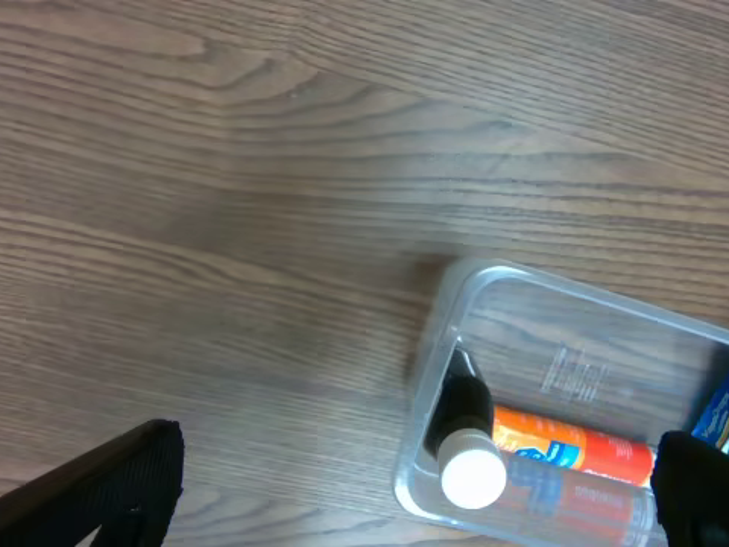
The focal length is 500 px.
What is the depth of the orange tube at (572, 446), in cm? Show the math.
Actual size ~ 2.6 cm
Edges: (567, 466), (577, 428)
Size in pixels = sqrt((577 - 567)**2 + (466 - 428)**2) = 39 px
Distance from the camera = focal length * actual size / size in pixels = 500 * 2.6 / 39 = 33.3 cm
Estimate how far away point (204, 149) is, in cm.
29.4
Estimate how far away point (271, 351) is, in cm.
31.9
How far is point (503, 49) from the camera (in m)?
0.299
